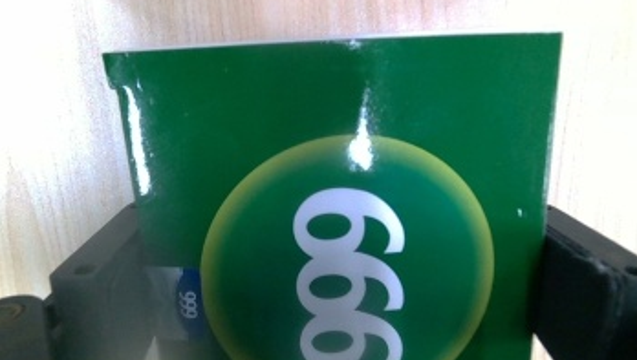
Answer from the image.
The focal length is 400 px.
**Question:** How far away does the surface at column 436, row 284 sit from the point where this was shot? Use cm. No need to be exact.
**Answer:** Approximately 8 cm.

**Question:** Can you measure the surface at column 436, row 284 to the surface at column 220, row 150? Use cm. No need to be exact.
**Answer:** Approximately 5 cm.

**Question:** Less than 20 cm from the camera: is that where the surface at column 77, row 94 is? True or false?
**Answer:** True.

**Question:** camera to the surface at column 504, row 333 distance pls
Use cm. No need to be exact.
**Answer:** Approximately 8 cm.

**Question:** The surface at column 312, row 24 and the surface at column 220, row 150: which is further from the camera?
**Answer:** The surface at column 312, row 24.

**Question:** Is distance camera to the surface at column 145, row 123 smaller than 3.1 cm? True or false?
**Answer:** False.

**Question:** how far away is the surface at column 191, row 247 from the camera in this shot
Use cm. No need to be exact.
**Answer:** Approximately 7 cm.

